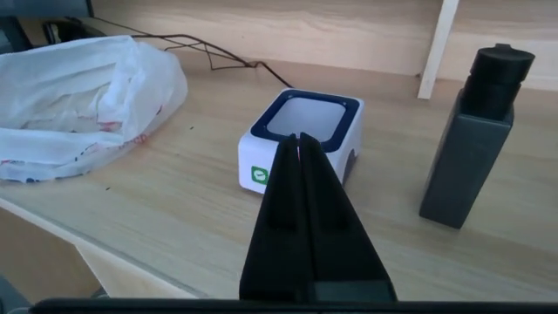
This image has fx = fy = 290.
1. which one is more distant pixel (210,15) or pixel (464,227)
pixel (210,15)
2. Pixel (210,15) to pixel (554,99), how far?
25.4 inches
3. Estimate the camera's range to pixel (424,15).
18.4 inches
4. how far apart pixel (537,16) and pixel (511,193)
12.1 inches
